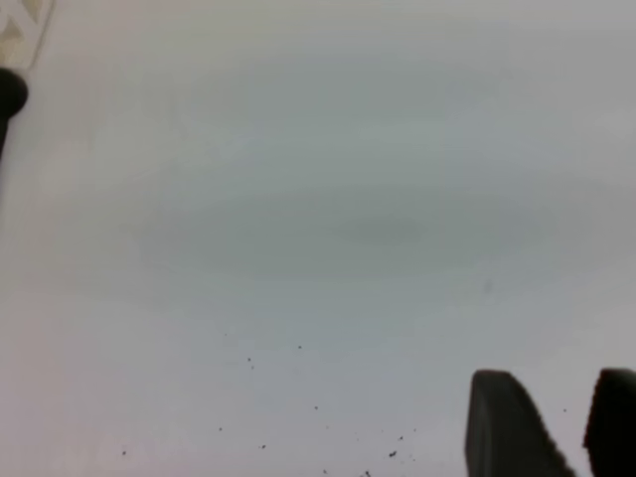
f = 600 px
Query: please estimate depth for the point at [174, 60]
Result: Approx. 432 mm
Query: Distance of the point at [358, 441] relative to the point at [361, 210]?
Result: Approx. 140 mm
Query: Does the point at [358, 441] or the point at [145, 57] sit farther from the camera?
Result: The point at [145, 57]
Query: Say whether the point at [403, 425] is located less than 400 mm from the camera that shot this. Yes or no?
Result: Yes
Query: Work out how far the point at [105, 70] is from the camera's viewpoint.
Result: Approx. 431 mm
